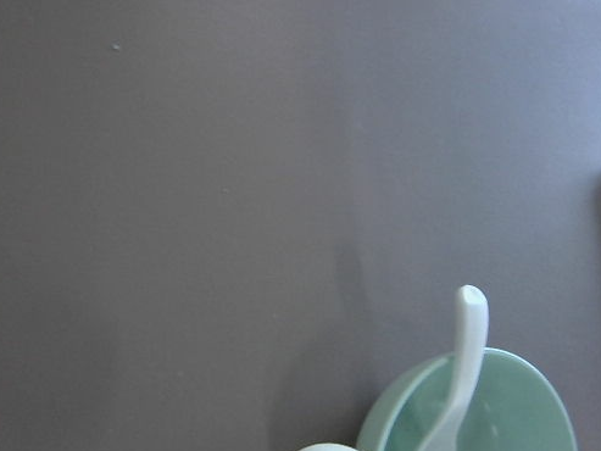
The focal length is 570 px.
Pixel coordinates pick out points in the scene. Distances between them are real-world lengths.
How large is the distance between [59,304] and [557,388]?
0.328 m

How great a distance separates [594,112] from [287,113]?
27.4cm

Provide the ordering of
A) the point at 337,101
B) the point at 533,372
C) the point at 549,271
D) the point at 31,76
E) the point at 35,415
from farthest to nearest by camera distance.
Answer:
1. the point at 549,271
2. the point at 337,101
3. the point at 533,372
4. the point at 31,76
5. the point at 35,415

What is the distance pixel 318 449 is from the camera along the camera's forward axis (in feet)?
0.564

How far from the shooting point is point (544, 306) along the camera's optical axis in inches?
15.79

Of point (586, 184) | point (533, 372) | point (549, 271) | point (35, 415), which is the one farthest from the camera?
point (586, 184)

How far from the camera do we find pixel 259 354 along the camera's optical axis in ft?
1.006

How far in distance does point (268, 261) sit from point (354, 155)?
89 millimetres

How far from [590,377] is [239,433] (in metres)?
0.267

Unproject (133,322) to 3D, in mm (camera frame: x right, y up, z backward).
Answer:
(-83, -48, -282)

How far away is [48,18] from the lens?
0.288 m

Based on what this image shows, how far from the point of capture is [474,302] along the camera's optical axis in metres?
0.284

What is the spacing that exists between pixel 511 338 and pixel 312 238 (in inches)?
6.31

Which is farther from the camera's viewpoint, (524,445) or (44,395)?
(524,445)

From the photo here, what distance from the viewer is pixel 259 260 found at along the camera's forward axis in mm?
315

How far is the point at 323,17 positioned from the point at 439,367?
22.4cm

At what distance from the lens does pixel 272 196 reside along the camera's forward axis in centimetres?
32.5

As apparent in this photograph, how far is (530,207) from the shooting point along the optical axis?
0.411 meters

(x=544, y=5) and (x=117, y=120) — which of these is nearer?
(x=117, y=120)

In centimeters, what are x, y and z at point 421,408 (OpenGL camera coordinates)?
(7.0, -10.6, -32.8)

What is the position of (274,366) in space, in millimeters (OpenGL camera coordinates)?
(-14, -77, -309)

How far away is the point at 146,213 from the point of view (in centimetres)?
29.3

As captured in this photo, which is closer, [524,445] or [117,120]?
[117,120]
